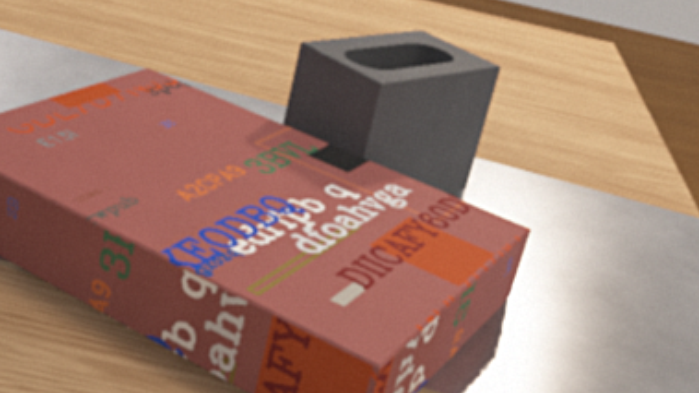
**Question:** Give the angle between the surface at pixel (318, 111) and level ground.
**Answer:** 90°

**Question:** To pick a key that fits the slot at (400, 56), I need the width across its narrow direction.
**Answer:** 2.5 cm

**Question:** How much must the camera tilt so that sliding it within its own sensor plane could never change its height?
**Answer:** 66°

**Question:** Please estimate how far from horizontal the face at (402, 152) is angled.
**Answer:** 90°

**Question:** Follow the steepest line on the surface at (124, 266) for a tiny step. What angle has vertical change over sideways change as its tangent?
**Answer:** 90°

